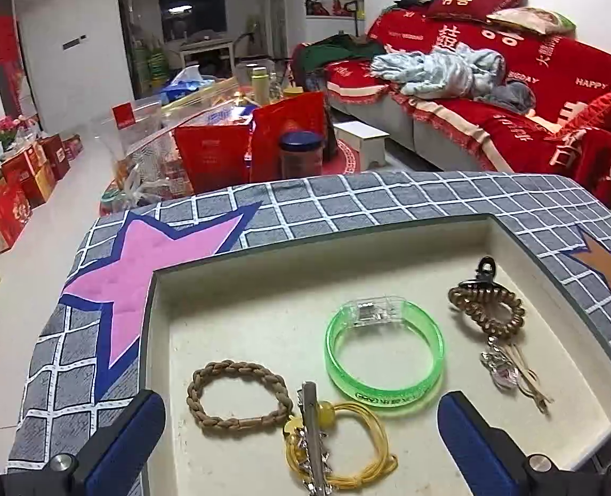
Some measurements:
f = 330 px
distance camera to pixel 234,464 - 14 centimeters
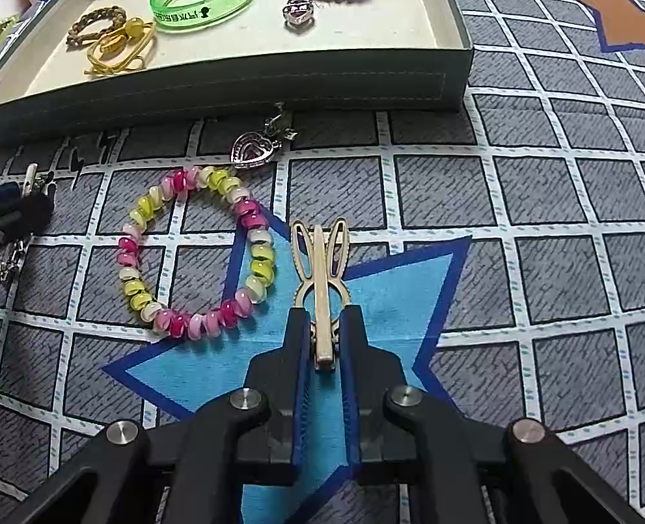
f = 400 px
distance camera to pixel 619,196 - 14 centimeters
